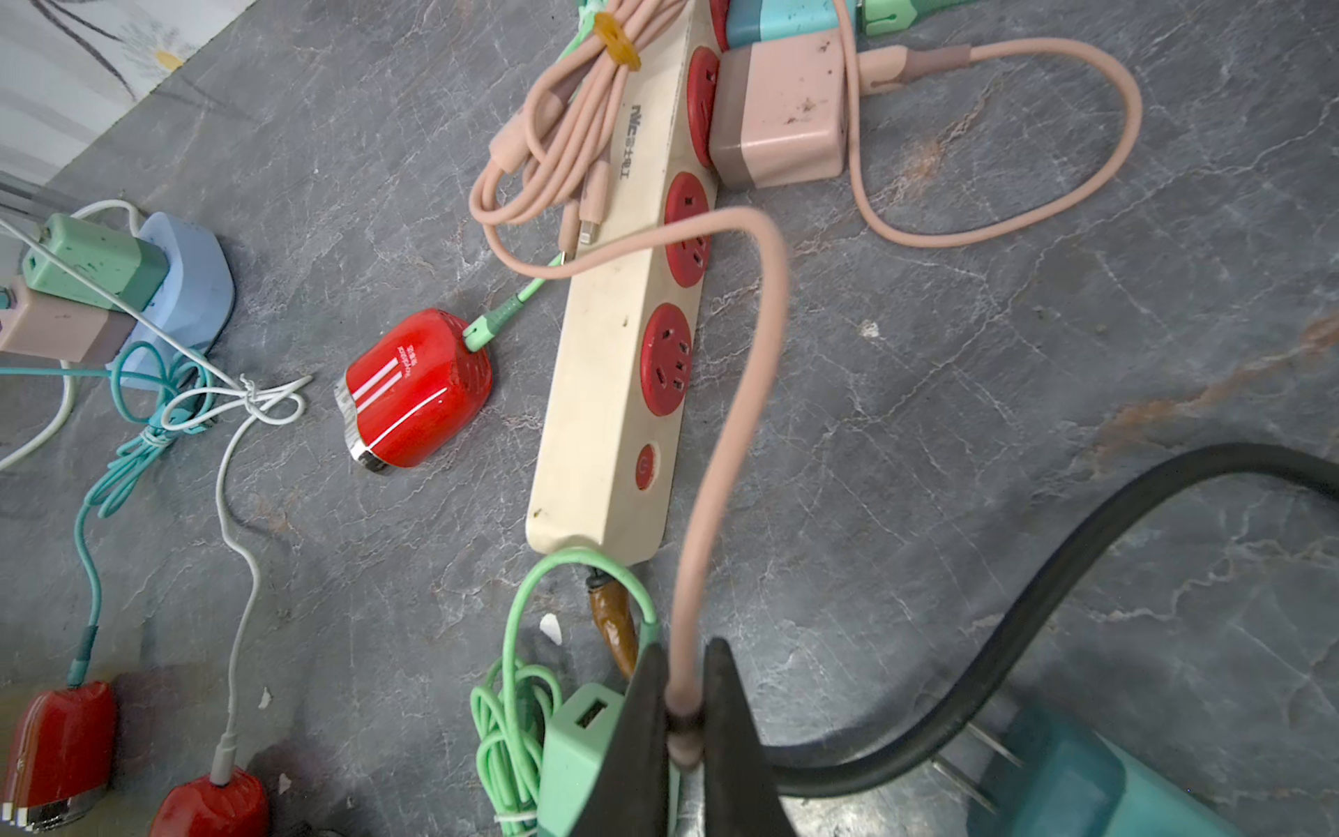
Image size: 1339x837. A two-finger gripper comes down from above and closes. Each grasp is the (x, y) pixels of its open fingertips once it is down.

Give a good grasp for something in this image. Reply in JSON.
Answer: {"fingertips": [[415, 498], [457, 302]]}

